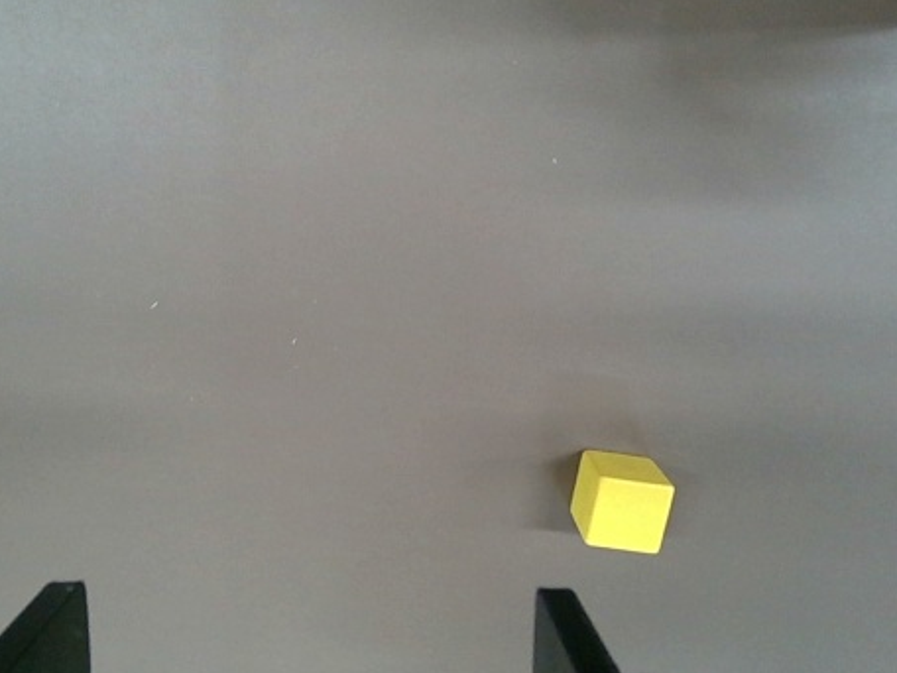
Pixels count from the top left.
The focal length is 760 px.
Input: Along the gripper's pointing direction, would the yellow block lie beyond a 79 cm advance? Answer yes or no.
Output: no
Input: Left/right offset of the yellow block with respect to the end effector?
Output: Estimate: 17.9 cm to the right.
